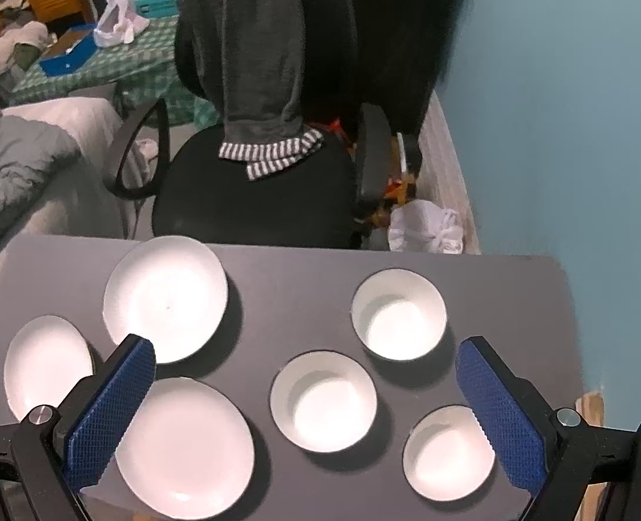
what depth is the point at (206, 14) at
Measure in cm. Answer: Estimated at 63.4cm.
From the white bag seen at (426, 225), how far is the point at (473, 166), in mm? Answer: I get 195mm.
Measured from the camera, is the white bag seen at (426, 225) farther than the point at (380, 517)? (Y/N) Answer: Y
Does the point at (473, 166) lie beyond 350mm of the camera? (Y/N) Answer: Y
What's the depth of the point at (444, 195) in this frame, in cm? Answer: 104.9cm, roughly.
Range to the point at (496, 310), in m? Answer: 0.453m, roughly.
